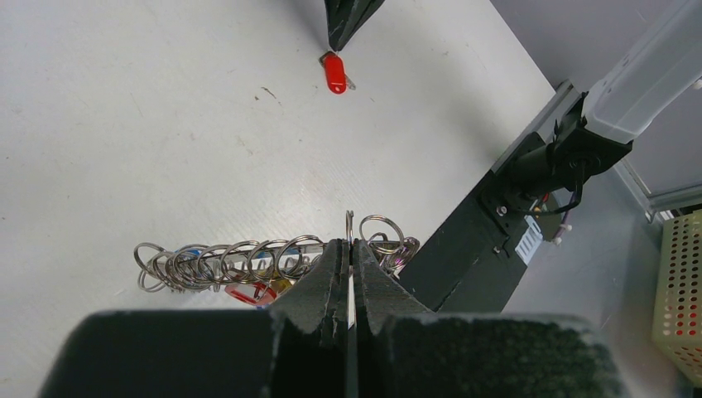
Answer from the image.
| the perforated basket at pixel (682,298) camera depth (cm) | 58 |
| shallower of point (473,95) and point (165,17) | point (165,17) |
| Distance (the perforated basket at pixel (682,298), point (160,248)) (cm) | 76 |
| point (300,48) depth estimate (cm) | 42 |
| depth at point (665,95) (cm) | 33 |
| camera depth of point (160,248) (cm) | 28 |
